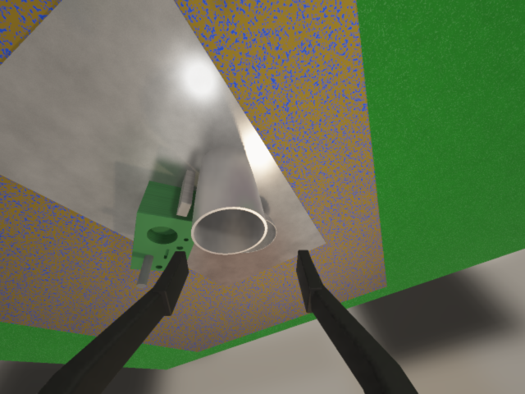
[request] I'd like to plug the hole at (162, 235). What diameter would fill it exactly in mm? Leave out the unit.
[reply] 37
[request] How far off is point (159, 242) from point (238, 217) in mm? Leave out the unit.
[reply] 118
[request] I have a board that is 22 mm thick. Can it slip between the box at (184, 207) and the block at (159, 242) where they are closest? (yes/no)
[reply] No.
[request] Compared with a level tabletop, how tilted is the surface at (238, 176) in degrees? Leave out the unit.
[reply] 89
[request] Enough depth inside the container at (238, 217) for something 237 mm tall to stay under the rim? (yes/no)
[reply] No.
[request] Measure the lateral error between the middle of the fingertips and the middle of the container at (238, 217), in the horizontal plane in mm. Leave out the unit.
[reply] 29
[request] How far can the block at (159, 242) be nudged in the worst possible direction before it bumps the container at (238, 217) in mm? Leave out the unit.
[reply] 20
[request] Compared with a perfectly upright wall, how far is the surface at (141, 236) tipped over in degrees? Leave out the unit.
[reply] 90
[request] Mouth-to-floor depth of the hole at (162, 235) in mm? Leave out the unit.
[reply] 16
